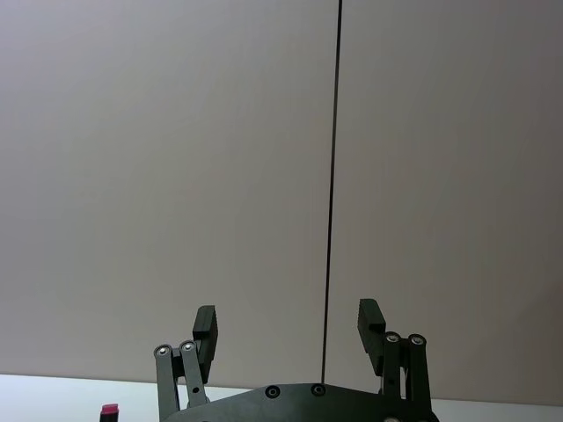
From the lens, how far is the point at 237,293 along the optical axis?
19.20 inches

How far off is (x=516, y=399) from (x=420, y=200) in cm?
33.0

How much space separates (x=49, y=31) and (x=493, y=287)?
65.4cm

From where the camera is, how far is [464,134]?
16.45 inches

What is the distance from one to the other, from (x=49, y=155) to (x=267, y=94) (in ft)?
0.993

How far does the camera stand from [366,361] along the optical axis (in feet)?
1.629

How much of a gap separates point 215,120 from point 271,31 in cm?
12.6

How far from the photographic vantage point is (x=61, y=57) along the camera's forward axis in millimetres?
431

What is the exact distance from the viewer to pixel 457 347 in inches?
18.92

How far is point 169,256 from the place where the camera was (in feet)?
1.581

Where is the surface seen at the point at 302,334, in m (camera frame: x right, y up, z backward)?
(0.033, -0.177, -0.496)

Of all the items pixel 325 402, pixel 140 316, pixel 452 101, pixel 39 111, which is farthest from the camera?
pixel 140 316

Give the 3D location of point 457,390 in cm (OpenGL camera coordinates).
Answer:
(25.8, -25.9, -49.5)

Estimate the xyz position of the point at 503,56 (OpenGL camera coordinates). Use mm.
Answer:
(258, 179, -396)

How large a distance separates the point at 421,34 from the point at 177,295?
461 mm

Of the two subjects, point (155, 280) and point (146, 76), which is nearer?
point (146, 76)

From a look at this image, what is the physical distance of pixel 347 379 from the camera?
0.506 meters

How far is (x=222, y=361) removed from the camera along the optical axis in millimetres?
514

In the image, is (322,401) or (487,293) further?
(487,293)

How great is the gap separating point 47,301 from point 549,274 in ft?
2.294

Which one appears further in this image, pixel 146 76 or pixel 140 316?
pixel 140 316

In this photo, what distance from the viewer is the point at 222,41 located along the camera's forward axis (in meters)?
0.417

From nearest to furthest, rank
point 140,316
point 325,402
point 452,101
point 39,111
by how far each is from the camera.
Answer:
point 325,402, point 452,101, point 39,111, point 140,316
